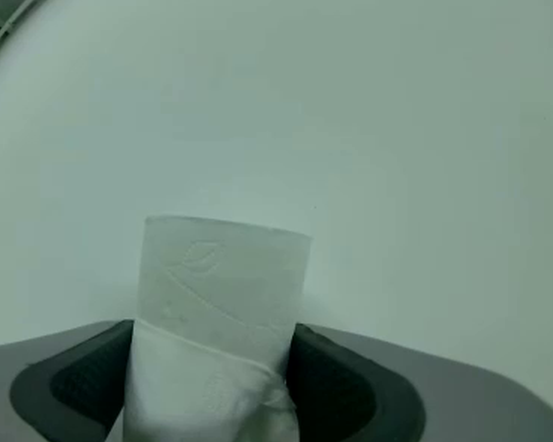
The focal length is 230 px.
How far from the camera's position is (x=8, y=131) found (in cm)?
26.8

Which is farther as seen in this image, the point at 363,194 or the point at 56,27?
the point at 56,27

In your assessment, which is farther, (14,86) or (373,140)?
(14,86)

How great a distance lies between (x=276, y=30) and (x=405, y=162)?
187 millimetres

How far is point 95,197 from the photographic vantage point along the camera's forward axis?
19.7cm

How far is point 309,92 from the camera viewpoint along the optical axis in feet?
0.622

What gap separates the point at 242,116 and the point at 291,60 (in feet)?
0.253

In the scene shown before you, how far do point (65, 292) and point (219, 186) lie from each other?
0.223 meters

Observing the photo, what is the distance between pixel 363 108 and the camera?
182 millimetres

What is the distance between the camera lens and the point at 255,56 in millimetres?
204

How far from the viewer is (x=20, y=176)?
228mm

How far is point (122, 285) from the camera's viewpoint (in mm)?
176

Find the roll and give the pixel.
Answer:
(224, 274)

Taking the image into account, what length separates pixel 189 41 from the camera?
221 millimetres

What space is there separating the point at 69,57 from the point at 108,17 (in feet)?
0.385

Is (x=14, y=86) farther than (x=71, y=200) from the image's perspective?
Yes

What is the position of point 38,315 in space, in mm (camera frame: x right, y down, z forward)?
(-303, 133, 179)

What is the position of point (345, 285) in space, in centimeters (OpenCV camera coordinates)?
(4.9, 4.5, 16.1)
